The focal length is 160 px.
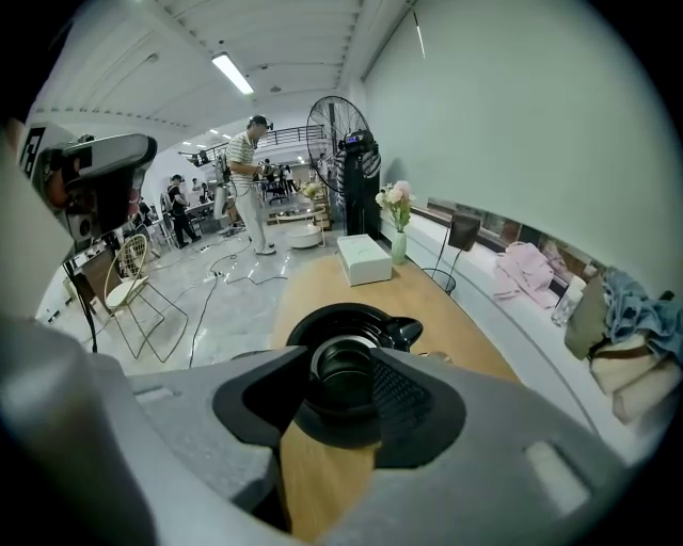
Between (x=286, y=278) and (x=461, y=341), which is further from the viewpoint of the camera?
(x=286, y=278)

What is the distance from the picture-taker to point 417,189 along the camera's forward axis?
1.43 metres

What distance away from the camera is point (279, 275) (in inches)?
62.16

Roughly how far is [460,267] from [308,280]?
33.21 inches

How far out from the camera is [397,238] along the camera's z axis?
0.58 meters

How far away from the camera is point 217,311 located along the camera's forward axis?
44.47 inches

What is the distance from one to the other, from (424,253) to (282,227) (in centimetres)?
279.5

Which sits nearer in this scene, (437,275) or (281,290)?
(437,275)

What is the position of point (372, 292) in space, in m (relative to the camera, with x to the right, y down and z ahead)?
(0.094, 0.070, 0.484)

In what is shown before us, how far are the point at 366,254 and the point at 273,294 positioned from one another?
41.52 inches

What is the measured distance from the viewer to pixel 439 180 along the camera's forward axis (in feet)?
3.64

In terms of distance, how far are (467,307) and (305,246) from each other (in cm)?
178.7

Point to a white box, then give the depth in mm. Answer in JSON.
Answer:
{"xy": [365, 259], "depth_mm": 501}

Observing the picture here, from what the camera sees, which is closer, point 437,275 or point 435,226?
point 437,275

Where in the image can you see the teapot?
(352, 324)

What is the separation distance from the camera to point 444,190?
3.553ft

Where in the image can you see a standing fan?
(344,140)

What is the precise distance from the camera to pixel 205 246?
259.5cm

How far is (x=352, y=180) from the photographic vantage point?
1.60 m

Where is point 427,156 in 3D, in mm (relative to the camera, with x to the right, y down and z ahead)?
(741, -989, 1144)
